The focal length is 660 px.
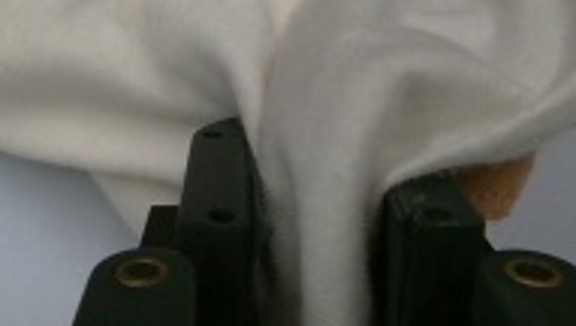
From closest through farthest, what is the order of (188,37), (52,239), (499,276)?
1. (499,276)
2. (188,37)
3. (52,239)

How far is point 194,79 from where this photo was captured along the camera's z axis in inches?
4.36

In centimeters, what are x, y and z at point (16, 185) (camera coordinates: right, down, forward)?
(-6.3, 0.5, 14.8)

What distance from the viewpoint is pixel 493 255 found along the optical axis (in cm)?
7.8

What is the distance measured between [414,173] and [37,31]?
0.250 ft

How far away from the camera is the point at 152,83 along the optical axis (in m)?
0.113

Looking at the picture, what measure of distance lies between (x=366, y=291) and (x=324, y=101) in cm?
2.7

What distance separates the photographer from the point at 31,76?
0.123m

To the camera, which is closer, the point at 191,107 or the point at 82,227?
the point at 191,107

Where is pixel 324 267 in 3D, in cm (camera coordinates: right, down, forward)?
(0.5, 1.4, 8.9)

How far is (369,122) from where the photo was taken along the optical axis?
9.0 cm

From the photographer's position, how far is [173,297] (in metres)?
0.069

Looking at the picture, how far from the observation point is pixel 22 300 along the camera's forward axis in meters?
0.134

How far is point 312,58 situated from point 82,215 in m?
0.072

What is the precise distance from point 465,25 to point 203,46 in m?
0.041

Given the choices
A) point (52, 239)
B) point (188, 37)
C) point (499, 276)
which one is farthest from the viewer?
point (52, 239)

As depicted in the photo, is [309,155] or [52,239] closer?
[309,155]

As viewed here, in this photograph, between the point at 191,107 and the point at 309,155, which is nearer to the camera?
the point at 309,155

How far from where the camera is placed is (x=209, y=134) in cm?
10.0

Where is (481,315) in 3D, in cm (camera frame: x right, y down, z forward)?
(2.1, 1.7, 7.4)

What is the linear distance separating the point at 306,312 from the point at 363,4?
0.046m

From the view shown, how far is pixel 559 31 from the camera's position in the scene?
0.097 metres
